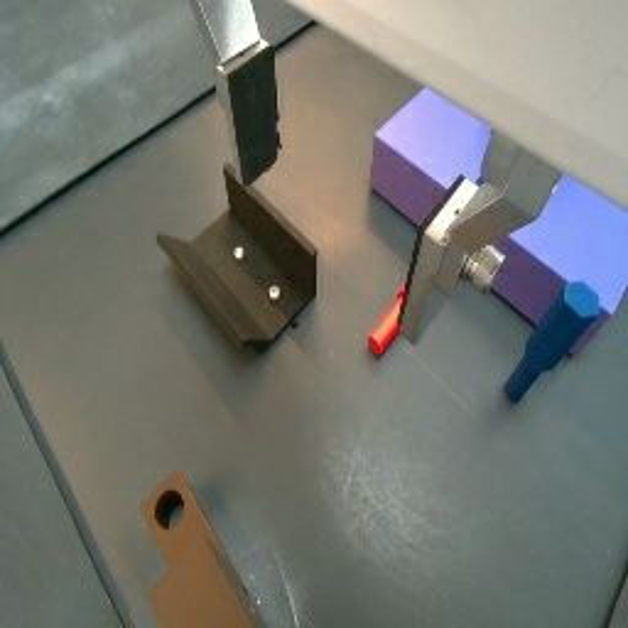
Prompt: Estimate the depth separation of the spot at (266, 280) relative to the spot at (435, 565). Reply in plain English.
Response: Around 96 mm deeper.

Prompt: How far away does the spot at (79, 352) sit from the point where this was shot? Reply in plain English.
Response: 335 mm.

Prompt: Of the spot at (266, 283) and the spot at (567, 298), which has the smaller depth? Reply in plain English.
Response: Looks like the spot at (567, 298).

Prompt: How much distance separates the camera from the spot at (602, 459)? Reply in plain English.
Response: Around 293 mm.

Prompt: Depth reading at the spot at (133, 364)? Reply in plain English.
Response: It's 329 mm away.

